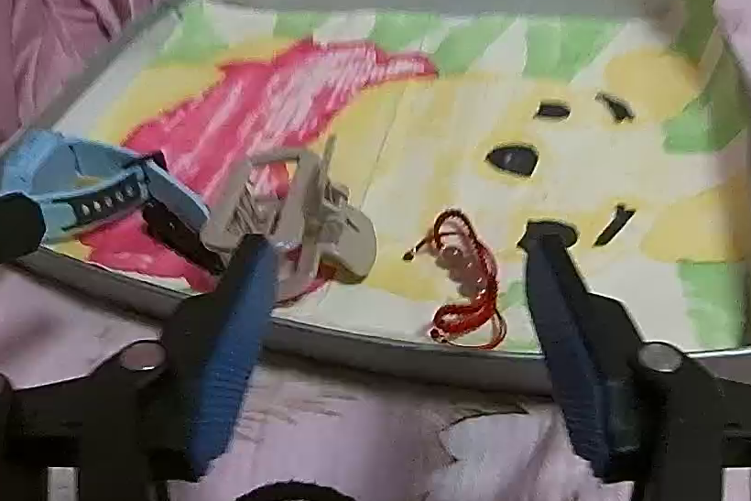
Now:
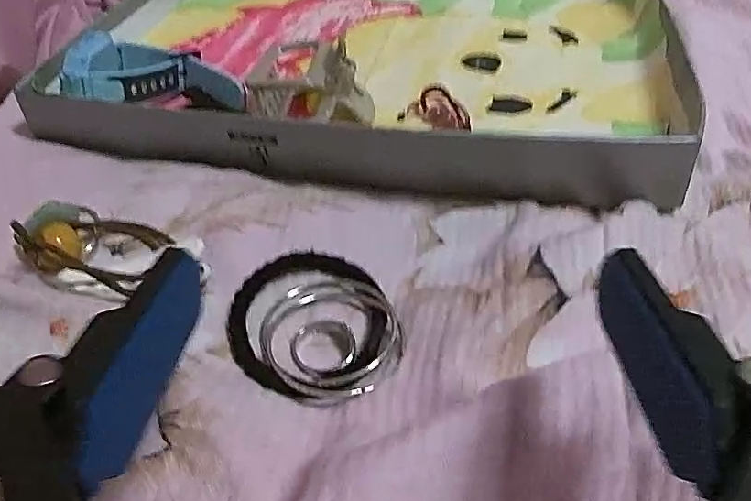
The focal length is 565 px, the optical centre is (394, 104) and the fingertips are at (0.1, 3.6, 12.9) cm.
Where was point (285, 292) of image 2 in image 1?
out of view
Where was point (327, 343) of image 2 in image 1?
out of view
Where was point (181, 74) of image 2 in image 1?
[142, 182]
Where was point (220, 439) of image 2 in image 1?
out of view
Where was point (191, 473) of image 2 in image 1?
out of view
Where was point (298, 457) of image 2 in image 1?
out of view
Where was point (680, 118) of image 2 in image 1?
out of view
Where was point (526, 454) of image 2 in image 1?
out of view
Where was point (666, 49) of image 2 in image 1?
[747, 148]
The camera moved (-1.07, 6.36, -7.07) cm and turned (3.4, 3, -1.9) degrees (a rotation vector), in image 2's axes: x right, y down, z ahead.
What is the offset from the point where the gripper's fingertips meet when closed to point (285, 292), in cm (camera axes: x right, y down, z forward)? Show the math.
Same point in image 1: out of view, so can't triangulate
Depth by eye ≈ 18.4 cm
Right of the camera ≈ -3.8 cm
Down from the camera ≈ 6.5 cm
Offset = (right, down, depth) - fingertips = (-3.8, 6.5, 18.4) - (0.1, 3.6, 12.9) = (-3.9, 2.9, 5.5) cm
Between the fingers? no
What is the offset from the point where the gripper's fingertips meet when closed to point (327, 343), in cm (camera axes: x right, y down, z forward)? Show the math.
Same point in image 1: out of view, so can't triangulate
Depth by eye ≈ 16.9 cm
Right of the camera ≈ -2.2 cm
Down from the camera ≈ 7.7 cm
Offset = (right, down, depth) - fingertips = (-2.2, 7.7, 16.9) - (0.1, 3.6, 12.9) = (-2.3, 4.1, 4.0) cm
Between the fingers? no
